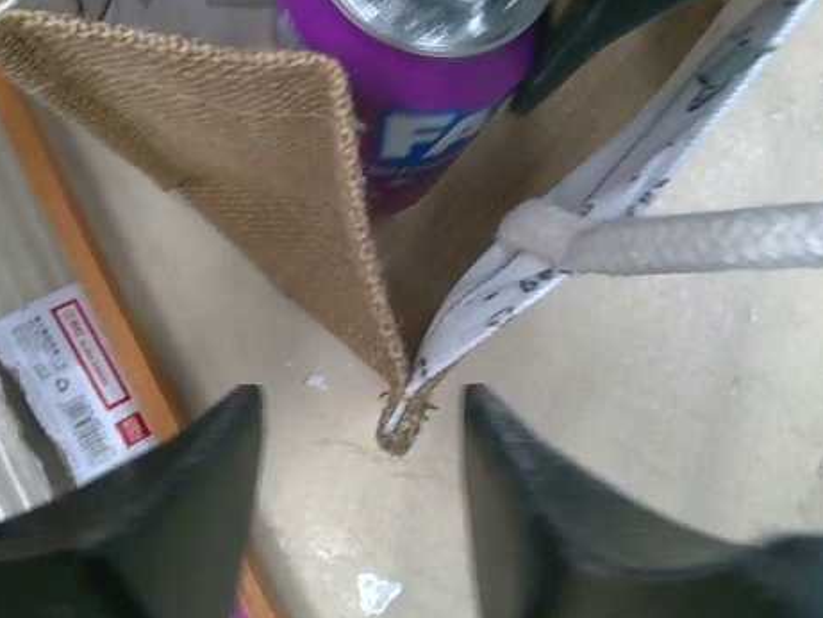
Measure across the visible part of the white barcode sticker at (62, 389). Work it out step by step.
Actual size ≈ 3.4 cm
Edge pixels: (30, 406), (117, 363)
Size in the image = √((117 - 30)² + (406 - 363)²) = 97 px
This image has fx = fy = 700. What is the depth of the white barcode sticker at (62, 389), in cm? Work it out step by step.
Depth = focal length · actual size / size in the image = 700 · 3.4 / 97 = 24.5 cm
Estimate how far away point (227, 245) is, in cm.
27.6
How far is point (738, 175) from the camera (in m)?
0.287
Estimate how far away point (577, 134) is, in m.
0.282
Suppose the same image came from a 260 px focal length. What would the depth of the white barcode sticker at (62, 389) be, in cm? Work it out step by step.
Depth = focal length · actual size / size in the image = 260 · 3.4 / 97 = 9.1 cm
